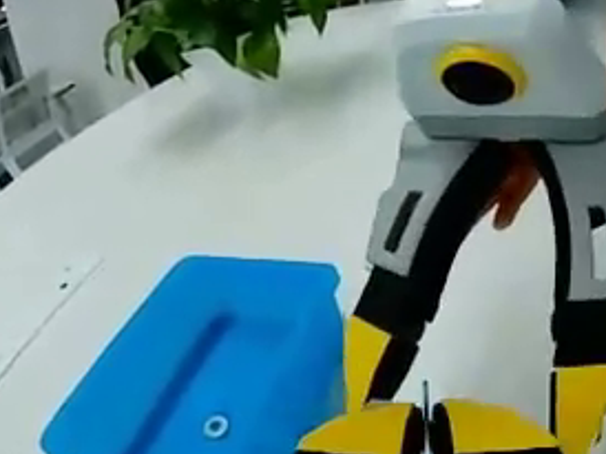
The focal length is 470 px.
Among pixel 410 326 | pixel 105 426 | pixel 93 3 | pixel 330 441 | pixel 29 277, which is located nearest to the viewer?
pixel 330 441

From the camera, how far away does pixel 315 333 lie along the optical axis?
0.791ft

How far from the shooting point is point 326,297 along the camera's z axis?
0.251 meters

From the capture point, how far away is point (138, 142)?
80.5 cm

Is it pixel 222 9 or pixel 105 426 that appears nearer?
pixel 105 426

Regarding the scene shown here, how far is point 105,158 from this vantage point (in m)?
0.792

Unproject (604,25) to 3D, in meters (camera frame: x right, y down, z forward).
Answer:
(0.094, -0.065, 0.117)

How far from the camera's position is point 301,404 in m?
0.229

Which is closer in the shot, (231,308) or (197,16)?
(231,308)

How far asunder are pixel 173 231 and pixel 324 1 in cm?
43.4

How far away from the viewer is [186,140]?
72.3cm

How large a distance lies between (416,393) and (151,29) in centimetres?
61.6

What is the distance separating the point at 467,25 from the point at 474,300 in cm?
19.9

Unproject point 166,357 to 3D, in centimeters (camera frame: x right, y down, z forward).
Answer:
(-9.1, 8.3, 28.8)

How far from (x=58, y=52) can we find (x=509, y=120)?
3243 millimetres

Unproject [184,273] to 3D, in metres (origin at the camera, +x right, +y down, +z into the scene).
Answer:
(-0.080, 0.031, 0.307)

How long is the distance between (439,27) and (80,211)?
604mm

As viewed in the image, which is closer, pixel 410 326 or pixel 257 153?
pixel 410 326

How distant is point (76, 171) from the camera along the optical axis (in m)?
0.788

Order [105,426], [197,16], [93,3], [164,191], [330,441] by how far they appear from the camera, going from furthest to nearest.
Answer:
1. [93,3]
2. [197,16]
3. [164,191]
4. [105,426]
5. [330,441]

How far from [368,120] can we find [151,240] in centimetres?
30.4

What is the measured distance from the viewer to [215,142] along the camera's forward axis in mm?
669

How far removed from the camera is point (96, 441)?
0.757 ft
